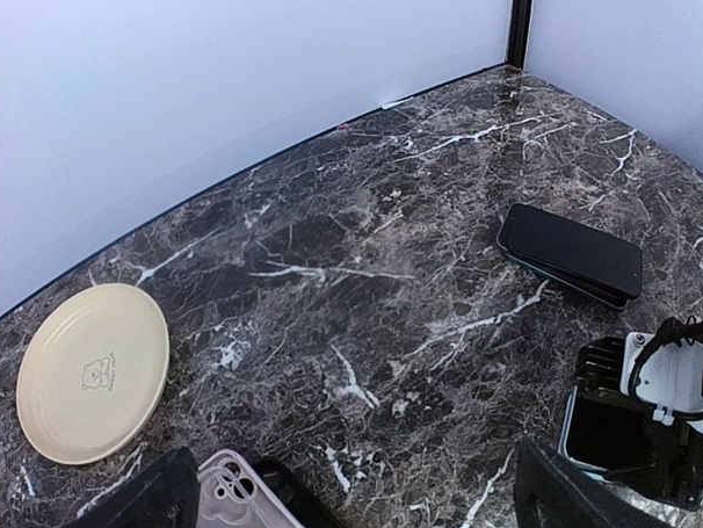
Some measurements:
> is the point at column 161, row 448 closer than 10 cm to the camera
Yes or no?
No.
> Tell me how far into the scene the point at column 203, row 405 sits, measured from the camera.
31.9 cm.
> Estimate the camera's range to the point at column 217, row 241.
44.4 cm.
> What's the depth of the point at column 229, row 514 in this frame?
24.0 cm.
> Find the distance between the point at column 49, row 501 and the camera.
25.4 cm.
